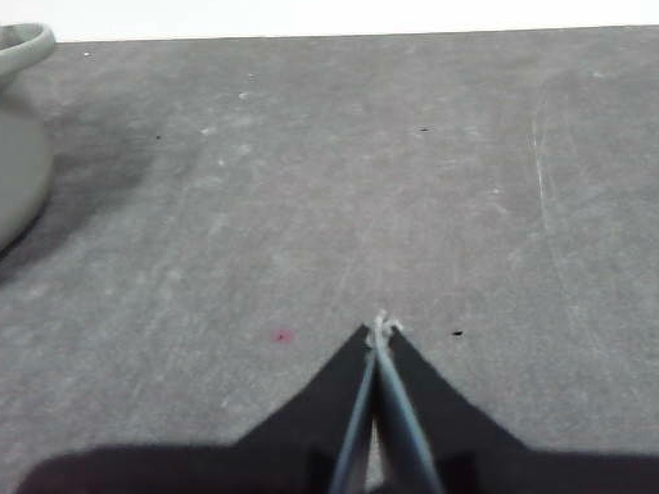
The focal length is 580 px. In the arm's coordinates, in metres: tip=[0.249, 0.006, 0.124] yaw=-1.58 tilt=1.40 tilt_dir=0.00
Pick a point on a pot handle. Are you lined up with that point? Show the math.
Pot handle: pixel (7, 59)
Going straight down, the gripper lands: below the image
Offset right in the image: about -0.192 m
Offset up in the image: about 0.196 m
Image right, in the arm's axes = (cos(yaw), sin(yaw)) = (cos(-1.58), sin(-1.58)) = (-0.009, -1.000)
Image up, in the arm's axes = (-sin(yaw), cos(yaw)) = (1.000, -0.009)
Move = offset right * image right + offset up * image up = -0.192 * (-0.009, -1.000) + 0.196 * (1.000, -0.009) = (0.198, 0.190) m
Target = tip + move = (0.249, 0.006) + (0.198, 0.190) = (0.447, 0.196) m
Distance to move = sqrt(0.198^2 + 0.190^2) = 0.274 m
Lined up (within 0.02 m)? 0.274 >= 0.02, so no
